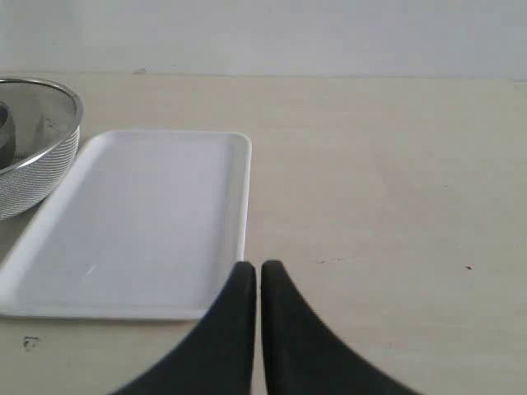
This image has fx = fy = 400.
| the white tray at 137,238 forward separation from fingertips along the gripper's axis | 220 millimeters |
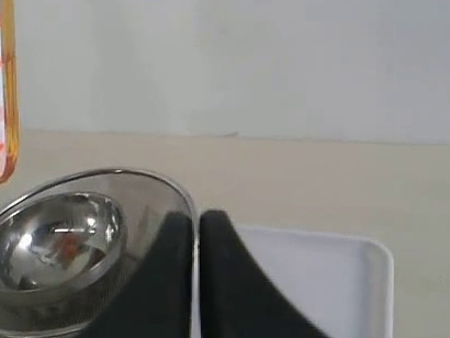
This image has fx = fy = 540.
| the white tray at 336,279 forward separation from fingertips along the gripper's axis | 310 millimeters |
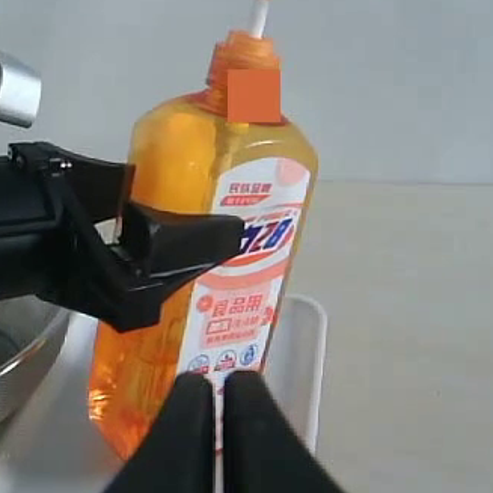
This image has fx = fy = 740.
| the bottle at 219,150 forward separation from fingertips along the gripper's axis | 216 millimeters |
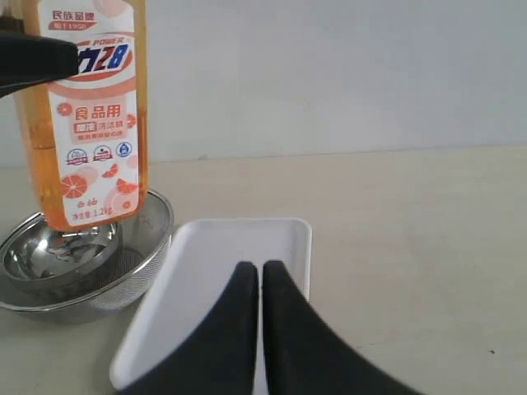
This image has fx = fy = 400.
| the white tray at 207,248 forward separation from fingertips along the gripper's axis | 388 millimeters |
